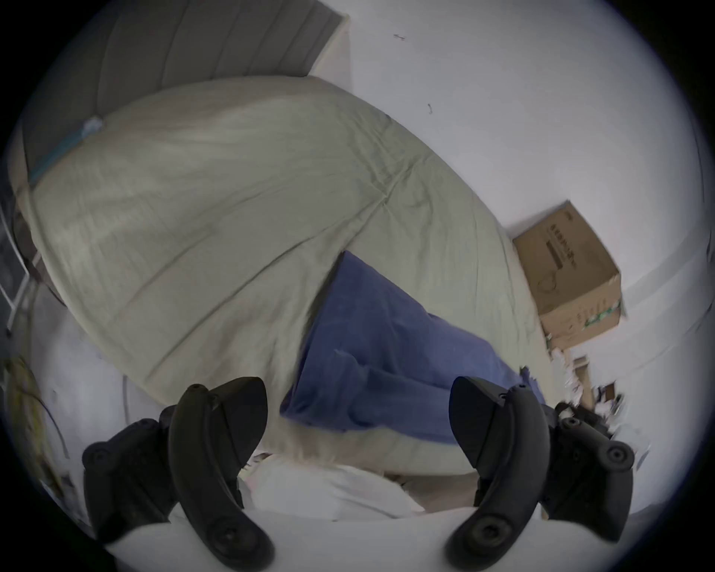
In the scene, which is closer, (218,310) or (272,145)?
(218,310)

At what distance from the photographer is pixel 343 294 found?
18.5 cm

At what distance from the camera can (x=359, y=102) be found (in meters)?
0.663

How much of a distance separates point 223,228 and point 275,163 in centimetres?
12.9

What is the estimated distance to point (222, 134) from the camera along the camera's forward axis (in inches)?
7.91

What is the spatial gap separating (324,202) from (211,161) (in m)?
0.148

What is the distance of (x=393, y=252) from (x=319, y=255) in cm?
11.0

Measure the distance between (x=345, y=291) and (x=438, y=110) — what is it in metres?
1.058

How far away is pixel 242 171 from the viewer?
19.3 cm

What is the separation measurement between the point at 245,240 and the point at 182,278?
0.063 metres

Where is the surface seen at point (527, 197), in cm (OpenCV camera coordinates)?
(97.5, -51.5, 89.1)

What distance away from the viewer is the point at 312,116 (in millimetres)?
359

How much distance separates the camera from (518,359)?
1.293 feet

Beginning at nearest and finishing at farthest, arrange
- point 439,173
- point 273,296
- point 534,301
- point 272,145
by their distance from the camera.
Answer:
1. point 273,296
2. point 272,145
3. point 439,173
4. point 534,301

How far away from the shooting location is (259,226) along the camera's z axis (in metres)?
0.176

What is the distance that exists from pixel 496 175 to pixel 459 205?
1.948 ft

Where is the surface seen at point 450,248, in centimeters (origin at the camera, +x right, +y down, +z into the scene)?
(18.0, -7.4, 38.5)

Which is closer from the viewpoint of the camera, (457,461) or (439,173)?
(457,461)

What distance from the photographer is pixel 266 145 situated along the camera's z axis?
0.234m

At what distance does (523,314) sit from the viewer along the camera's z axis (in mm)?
552

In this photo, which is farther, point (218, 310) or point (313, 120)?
point (313, 120)

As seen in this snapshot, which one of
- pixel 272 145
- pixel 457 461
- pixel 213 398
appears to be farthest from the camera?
pixel 272 145

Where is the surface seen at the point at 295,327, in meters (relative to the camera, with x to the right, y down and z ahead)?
(-0.047, 0.031, 0.154)
